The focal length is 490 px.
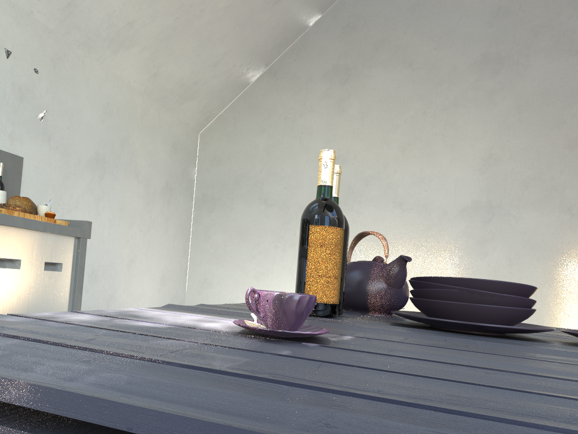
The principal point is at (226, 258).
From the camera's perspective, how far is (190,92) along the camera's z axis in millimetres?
4651

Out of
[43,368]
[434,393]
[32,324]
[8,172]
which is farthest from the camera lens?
[8,172]

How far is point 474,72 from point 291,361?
4.78 m

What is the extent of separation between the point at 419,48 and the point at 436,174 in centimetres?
119

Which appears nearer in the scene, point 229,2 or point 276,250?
point 229,2

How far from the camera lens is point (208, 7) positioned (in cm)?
389

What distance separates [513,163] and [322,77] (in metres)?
1.89

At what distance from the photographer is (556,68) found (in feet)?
13.5

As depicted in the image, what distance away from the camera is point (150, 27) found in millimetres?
3715

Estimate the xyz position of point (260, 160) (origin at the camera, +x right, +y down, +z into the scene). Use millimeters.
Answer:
(342, -1004, 5042)

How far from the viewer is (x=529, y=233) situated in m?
4.11

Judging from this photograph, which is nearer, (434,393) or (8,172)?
(434,393)

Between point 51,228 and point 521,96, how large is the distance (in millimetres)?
3994

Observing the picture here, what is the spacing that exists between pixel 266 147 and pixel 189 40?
1.36m

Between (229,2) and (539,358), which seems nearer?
(539,358)

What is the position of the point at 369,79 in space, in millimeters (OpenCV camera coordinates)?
(1359, -1703, 4682)

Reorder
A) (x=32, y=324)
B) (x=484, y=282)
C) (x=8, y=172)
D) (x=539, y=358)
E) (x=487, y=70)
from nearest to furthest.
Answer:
(x=32, y=324)
(x=539, y=358)
(x=484, y=282)
(x=8, y=172)
(x=487, y=70)

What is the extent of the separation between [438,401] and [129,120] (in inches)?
161

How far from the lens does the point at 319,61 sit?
16.0 ft

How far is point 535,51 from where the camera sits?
164 inches

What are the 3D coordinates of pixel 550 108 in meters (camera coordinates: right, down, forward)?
(2.70, -1.26, 4.11)

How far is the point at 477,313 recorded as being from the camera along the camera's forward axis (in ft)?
2.94

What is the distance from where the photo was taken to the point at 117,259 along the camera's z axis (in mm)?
4068
